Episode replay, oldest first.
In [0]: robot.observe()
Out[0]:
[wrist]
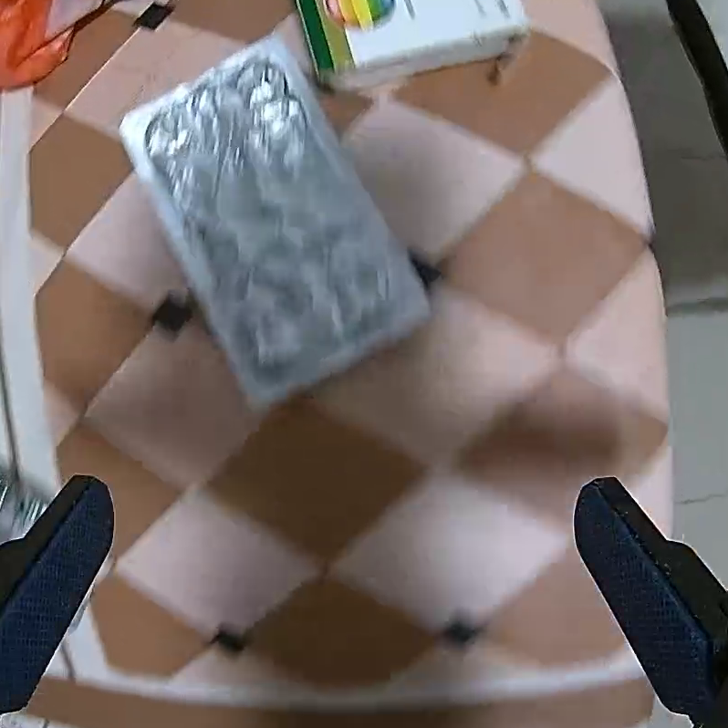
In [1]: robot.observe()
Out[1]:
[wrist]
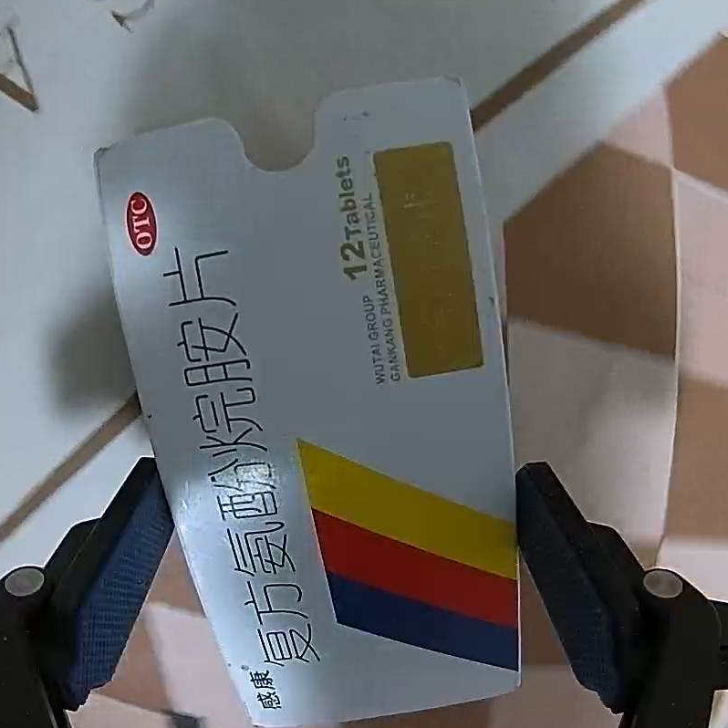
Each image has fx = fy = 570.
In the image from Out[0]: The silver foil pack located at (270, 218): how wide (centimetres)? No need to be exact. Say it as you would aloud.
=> seven centimetres
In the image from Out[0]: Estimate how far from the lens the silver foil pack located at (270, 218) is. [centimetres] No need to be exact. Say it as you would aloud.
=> eighteen centimetres
